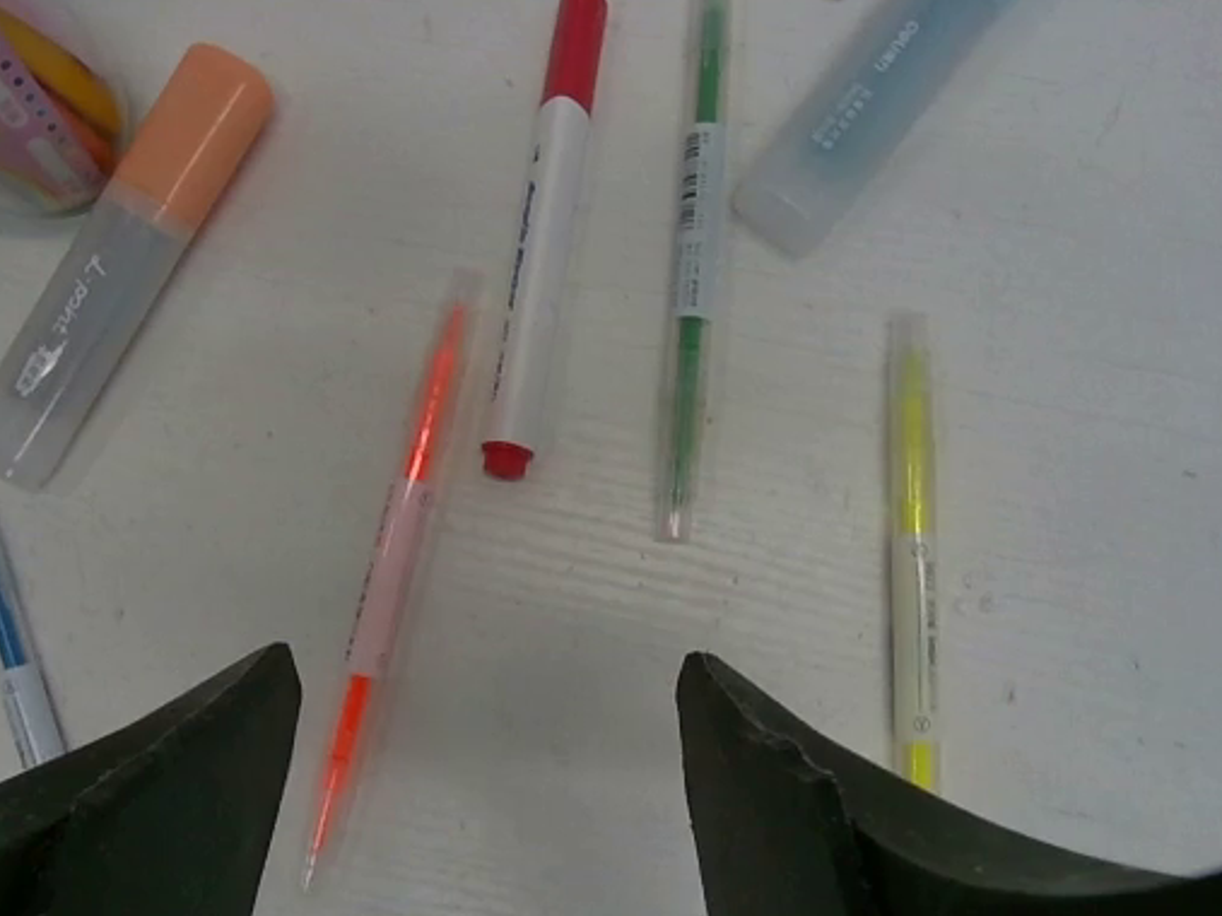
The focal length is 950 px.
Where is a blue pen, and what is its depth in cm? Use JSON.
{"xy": [832, 145], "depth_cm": 22.4}
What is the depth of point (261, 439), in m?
0.238
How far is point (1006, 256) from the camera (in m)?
0.229
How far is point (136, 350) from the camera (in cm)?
24.1
